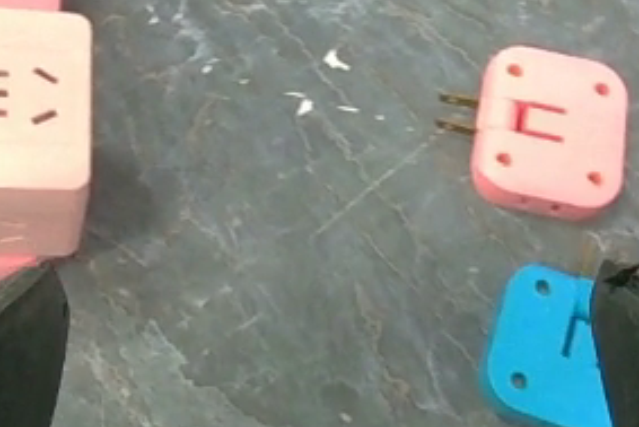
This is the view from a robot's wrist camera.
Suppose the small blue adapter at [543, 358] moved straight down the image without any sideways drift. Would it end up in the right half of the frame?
yes

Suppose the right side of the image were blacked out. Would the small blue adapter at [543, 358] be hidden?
yes

